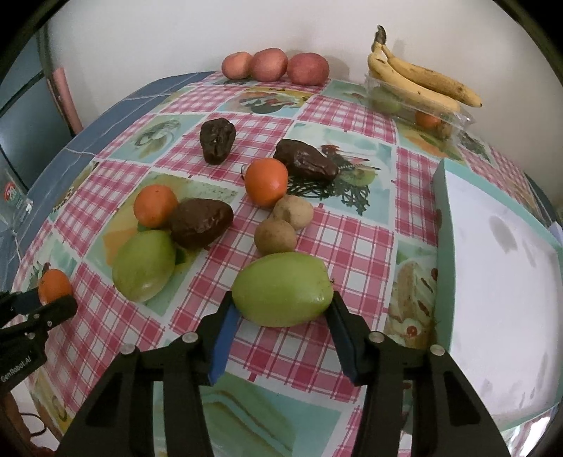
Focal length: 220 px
**How far is the green mango at (x=283, y=289) from me, looking through this camera?
(a) 5 centimetres (b) 19 centimetres (c) 37 centimetres (d) 9 centimetres**
d

**Which of pixel (x=247, y=60) and pixel (x=360, y=156) is at the greater distance from the camera?
(a) pixel (x=247, y=60) (b) pixel (x=360, y=156)**
a

**For this photo, is pixel (x=406, y=330) or pixel (x=174, y=80) closer to the camera?
(a) pixel (x=406, y=330) (b) pixel (x=174, y=80)**
a

